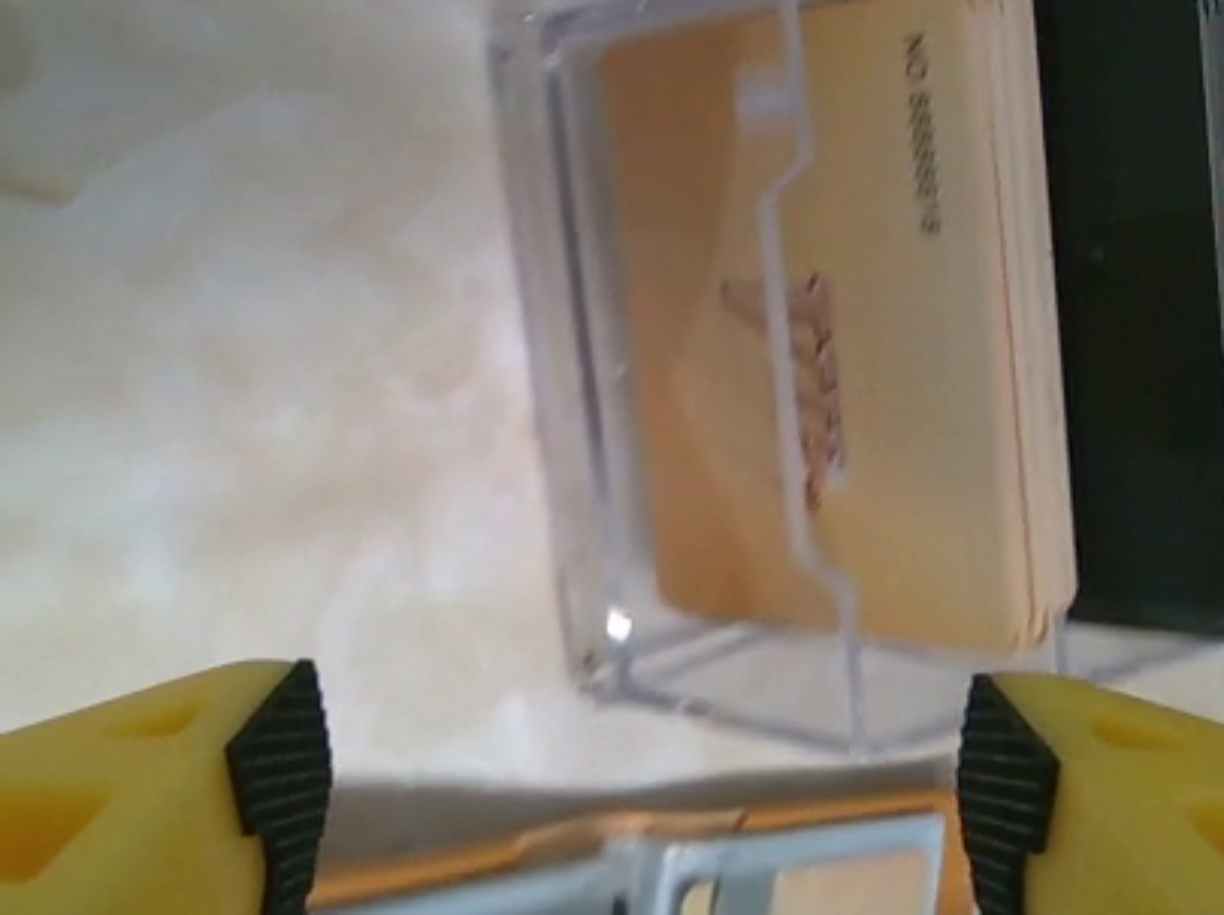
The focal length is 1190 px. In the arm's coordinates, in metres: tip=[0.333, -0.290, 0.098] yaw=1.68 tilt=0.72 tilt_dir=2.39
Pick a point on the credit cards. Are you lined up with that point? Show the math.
Credit cards: at (1156, 297)
Spot straight below the gripper: (312, 534)
Error right in the image ≈ 0.090 m
Error up in the image ≈ 0.032 m
Image right, in the arm's axes = (cos(yaw), sin(yaw)) = (cos(1.68), sin(1.68)) = (-0.109, 0.994)
Image up, in the arm's axes = (-sin(yaw), cos(yaw)) = (-0.994, -0.109)
Move = error right × image right + error up × image up = 0.090 × (-0.109, 0.994) + 0.032 × (-0.994, -0.109) = (-0.042, 0.086) m
Target = tip + move = (0.333, -0.290) + (-0.042, 0.086) = (0.291, -0.204) m
Length of the move = √((-0.042)² + 0.086²) = 0.096 m
Lined up (within 0.02 m)? 0.096 ≥ 0.02, so no
